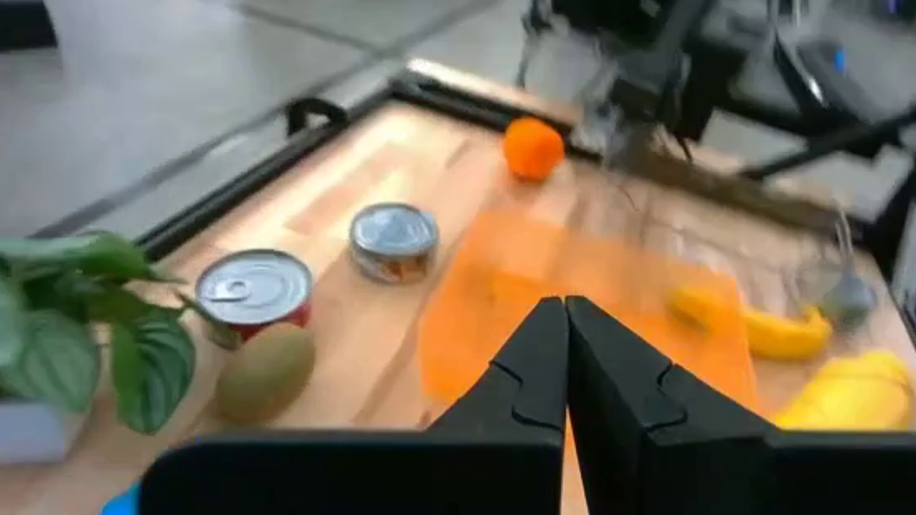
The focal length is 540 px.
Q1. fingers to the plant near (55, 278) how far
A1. That's about 330 millimeters.

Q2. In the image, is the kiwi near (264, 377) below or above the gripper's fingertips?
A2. In the image, the kiwi near (264, 377) is below the gripper's fingertips.

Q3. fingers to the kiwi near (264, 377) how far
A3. That's about 311 millimeters.

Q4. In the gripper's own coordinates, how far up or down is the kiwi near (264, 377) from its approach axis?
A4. Move 160 millimeters down.

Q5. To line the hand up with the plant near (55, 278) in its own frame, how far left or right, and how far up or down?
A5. You'd move 271 millimeters left and 76 millimeters down.

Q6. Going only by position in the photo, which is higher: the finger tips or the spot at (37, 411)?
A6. The finger tips are higher in the photo.

